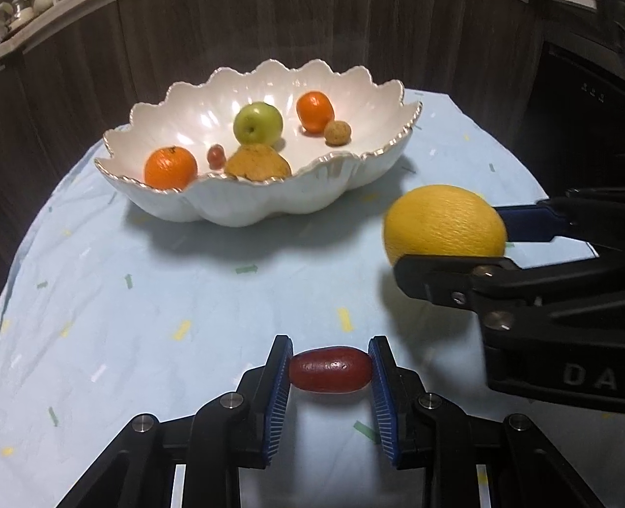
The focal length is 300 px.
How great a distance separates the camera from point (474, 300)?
82 mm

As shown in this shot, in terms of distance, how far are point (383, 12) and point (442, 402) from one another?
27.68 inches

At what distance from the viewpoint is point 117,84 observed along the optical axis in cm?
53.7

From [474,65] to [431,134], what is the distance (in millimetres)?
475

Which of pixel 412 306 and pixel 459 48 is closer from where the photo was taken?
pixel 412 306

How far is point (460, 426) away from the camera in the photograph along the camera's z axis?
2.43 inches

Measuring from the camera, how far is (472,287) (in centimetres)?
8.3

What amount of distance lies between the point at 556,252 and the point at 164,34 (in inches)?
30.33

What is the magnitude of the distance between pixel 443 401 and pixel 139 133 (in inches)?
12.89

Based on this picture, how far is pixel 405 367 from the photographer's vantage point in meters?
0.144

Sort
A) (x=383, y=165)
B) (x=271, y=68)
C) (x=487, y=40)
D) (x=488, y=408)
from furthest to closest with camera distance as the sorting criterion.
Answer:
(x=487, y=40)
(x=271, y=68)
(x=383, y=165)
(x=488, y=408)

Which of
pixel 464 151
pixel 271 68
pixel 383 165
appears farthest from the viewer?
pixel 271 68

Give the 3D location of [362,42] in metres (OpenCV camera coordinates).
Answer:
(0.102, -0.465, 0.541)

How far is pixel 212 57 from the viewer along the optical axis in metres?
0.541

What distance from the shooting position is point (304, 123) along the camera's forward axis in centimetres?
29.5

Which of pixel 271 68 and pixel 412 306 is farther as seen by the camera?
pixel 271 68

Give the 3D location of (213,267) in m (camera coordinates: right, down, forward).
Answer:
(-0.066, 0.008, 0.195)

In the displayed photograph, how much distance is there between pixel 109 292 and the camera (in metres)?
0.181

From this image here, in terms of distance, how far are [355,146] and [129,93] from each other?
634 millimetres

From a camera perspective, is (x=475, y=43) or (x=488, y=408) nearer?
(x=488, y=408)

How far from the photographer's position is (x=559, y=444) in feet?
0.319

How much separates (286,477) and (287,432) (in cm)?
2.3

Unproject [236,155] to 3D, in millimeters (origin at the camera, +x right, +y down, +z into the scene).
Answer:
(-59, -77, 222)
